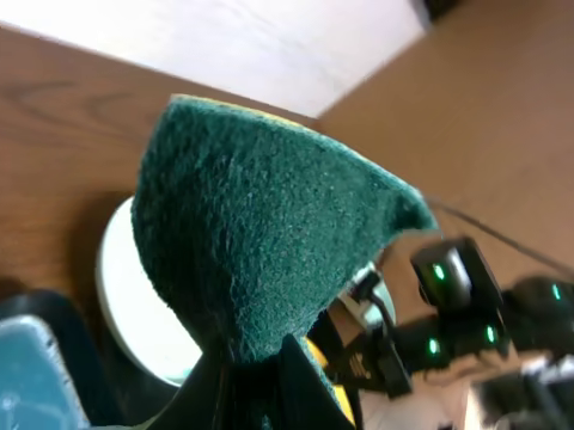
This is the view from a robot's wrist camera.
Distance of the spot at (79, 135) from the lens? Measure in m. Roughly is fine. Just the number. 0.40
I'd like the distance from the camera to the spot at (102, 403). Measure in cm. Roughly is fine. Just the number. 25
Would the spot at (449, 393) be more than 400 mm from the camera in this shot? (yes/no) yes
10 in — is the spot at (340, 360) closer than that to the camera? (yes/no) no
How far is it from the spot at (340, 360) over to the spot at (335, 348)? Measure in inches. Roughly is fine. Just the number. 4
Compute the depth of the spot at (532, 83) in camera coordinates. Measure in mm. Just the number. 869
